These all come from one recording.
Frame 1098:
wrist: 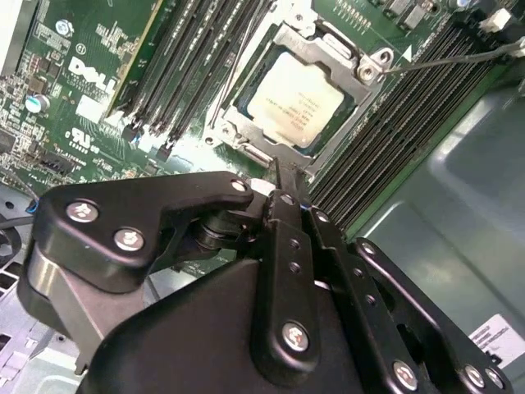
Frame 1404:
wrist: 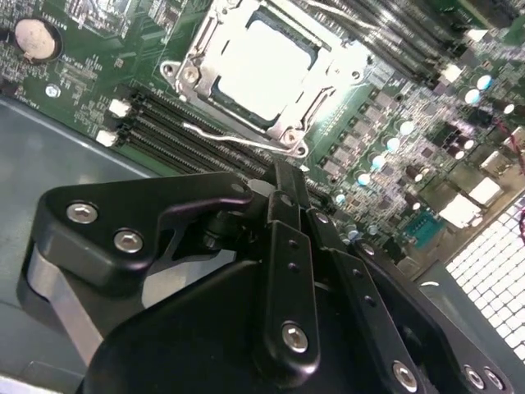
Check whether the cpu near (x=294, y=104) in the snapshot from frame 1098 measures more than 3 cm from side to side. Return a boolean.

True

